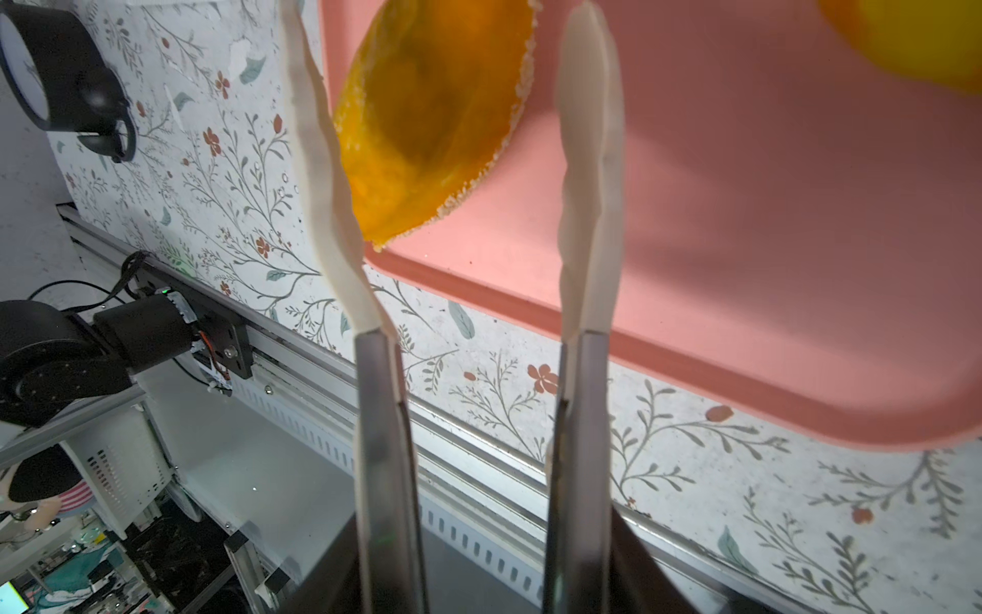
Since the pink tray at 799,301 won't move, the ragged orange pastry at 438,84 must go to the right in the image to meet it.
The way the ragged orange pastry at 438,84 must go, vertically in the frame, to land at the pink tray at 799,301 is down.
